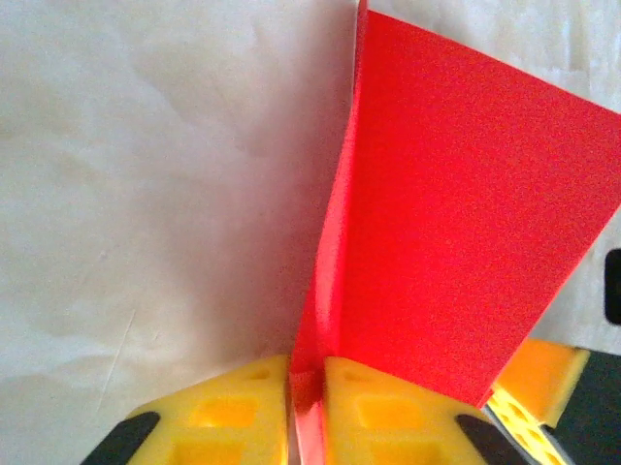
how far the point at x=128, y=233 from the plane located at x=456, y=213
Approximately 8.0 centimeters.
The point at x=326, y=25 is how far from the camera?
Approximately 10.3 centimeters.
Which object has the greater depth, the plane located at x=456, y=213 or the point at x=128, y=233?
The plane located at x=456, y=213.
